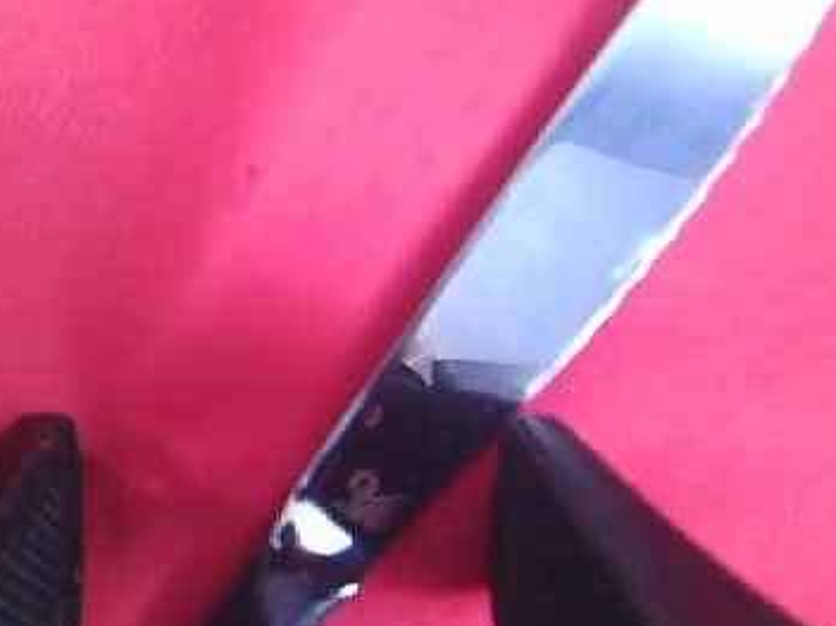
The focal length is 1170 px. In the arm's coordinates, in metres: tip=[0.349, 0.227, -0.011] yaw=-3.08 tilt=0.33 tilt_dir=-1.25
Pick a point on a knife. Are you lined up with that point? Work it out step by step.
Knife: pixel (646, 105)
Where the gripper would land: (299, 501)
Gap right in the picture ≈ 0.035 m
Gap up in the picture ≈ 0.042 m
Picture right, in the arm's axes = (cos(yaw), sin(yaw)) = (cos(-3.08), sin(-3.08)) = (-0.998, -0.062)
Picture up, in the arm's axes = (-sin(yaw), cos(yaw)) = (0.062, -0.998)
Move = gap right × picture right + gap up × picture up = 0.035 × (-0.998, -0.062) + 0.042 × (0.062, -0.998) = (-0.032, -0.044) m
Target = tip + move = (0.349, 0.227) + (-0.032, -0.044) = (0.317, 0.183) m
Distance to move = √((-0.032)² + (-0.044)²) = 0.054 m
Lined up (within 0.02 m)? 0.054 ≥ 0.02, so no
